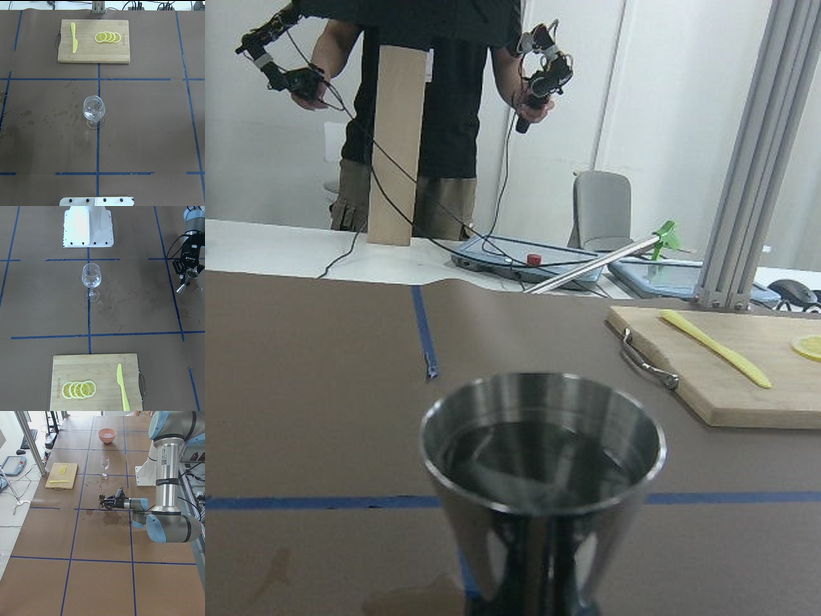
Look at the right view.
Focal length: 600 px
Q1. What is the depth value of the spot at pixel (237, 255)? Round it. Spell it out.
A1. one hundred five centimetres

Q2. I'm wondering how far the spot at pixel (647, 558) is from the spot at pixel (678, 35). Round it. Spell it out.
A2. two hundred sixty-two centimetres

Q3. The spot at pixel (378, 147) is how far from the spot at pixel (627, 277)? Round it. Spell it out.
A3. fifty-seven centimetres

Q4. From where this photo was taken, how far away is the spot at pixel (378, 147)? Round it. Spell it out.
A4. one hundred twenty centimetres

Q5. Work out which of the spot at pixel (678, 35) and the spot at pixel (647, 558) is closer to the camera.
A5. the spot at pixel (647, 558)

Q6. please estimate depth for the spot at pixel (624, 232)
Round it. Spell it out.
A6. two hundred thirty-three centimetres

